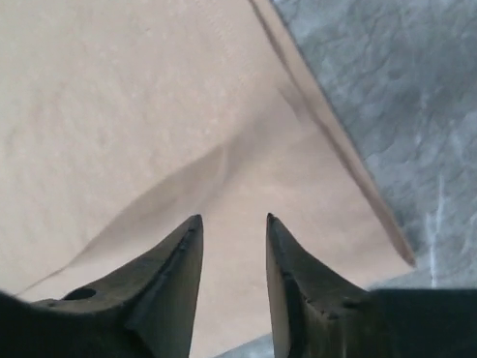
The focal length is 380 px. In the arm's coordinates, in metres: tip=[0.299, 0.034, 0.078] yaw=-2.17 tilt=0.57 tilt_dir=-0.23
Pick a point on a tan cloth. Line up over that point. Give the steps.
Tan cloth: pixel (119, 93)
Going straight down, the gripper lands at: (266, 170)
Offset right in the picture ~ -0.084 m
Offset up in the picture ~ 0.040 m
Picture right, in the arm's axes = (cos(yaw), sin(yaw)) = (cos(-2.17), sin(-2.17)) = (-0.564, -0.826)
Picture up, in the arm's axes = (-sin(yaw), cos(yaw)) = (0.826, -0.564)
Move = offset right * picture right + offset up * picture up = -0.084 * (-0.564, -0.826) + 0.040 * (0.826, -0.564) = (0.080, 0.047) m
New position = tip + move = (0.299, 0.034) + (0.080, 0.047) = (0.379, 0.081) m
Distance to move = sqrt(0.080**2 + 0.047**2) = 0.093 m
Lined up before moving (within 0.02 m)? 0.093 >= 0.02, so no
